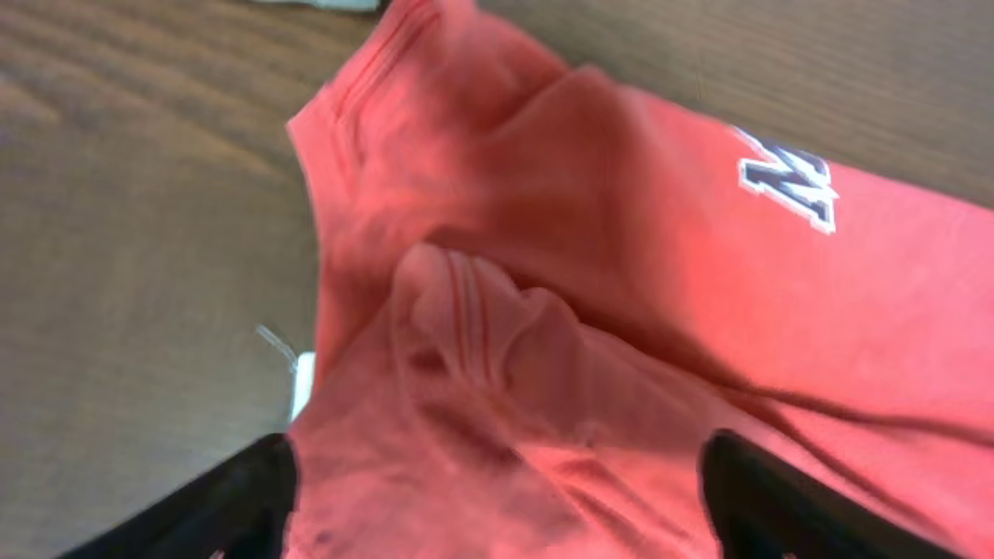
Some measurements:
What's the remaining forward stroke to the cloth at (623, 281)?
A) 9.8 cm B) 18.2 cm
A
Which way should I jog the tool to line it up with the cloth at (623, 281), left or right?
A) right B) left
A
